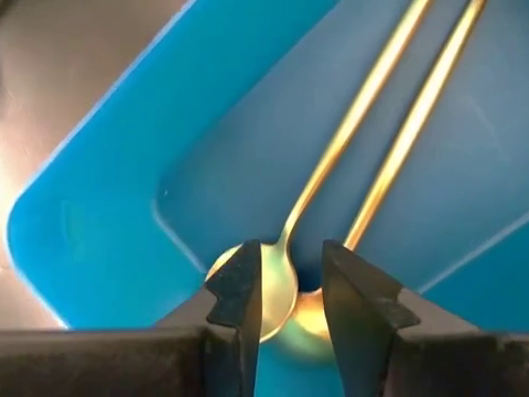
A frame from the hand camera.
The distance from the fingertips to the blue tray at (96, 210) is 72 mm.
